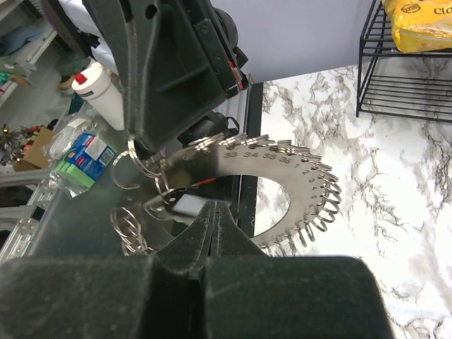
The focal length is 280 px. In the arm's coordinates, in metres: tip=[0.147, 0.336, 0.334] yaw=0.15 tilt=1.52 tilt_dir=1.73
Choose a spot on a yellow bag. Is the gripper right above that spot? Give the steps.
Yellow bag: at (421, 22)
Spot straight below the gripper: (289, 312)
Offset right in the picture: about 0.251 m
Offset up in the picture: about 0.316 m
Picture right, in the arm's axes = (cos(yaw), sin(yaw)) = (cos(0.15), sin(0.15)) = (0.989, 0.149)
Picture up, in the arm's axes = (-sin(yaw), cos(yaw)) = (-0.149, 0.989)
Move = offset right * picture right + offset up * picture up = 0.251 * (0.989, 0.149) + 0.316 * (-0.149, 0.989) = (0.201, 0.350) m
Target = tip + move = (0.147, 0.336) + (0.201, 0.350) = (0.348, 0.686) m
Distance to move = sqrt(0.201^2 + 0.350^2) = 0.404 m
Lined up (within 0.02 m)? 0.404 >= 0.02, so no
